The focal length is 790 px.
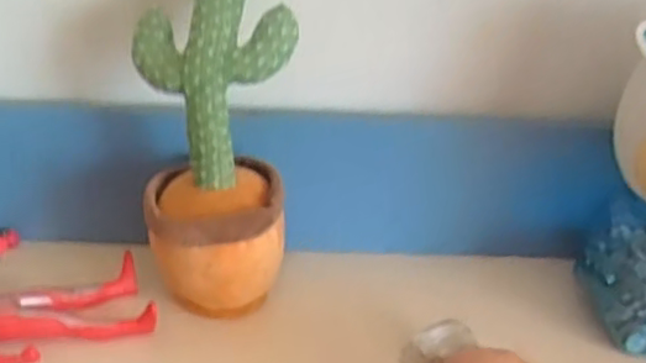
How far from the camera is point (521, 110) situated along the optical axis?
731mm

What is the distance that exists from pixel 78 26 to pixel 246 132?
0.199 m

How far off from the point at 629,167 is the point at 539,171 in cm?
8.7

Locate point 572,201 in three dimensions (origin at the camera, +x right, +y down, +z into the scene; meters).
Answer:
(0.209, 0.019, 0.702)

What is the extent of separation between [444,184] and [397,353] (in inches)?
7.69

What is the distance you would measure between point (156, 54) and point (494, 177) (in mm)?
319

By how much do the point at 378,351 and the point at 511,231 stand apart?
186mm

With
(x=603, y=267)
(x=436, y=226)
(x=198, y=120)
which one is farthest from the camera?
(x=436, y=226)

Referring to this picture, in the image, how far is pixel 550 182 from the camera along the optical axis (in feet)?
2.324

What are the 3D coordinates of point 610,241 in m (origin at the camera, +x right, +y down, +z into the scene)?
(0.237, 0.052, 0.688)

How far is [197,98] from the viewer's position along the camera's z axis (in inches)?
23.11

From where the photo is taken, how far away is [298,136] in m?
0.788

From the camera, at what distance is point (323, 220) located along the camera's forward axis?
79.8cm

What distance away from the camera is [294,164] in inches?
31.29

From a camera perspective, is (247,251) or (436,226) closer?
(247,251)

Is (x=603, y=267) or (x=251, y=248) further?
(x=603, y=267)

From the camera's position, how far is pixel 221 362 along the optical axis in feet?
2.013

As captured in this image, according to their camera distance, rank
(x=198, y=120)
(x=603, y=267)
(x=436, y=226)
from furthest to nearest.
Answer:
(x=436, y=226) > (x=603, y=267) > (x=198, y=120)

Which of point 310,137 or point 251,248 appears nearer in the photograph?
point 251,248

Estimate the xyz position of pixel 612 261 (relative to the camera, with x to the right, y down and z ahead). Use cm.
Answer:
(23.9, 6.9, 69.1)

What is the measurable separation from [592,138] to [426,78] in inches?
6.58

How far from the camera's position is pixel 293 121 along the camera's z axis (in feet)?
2.585

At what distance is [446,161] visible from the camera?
74.8cm
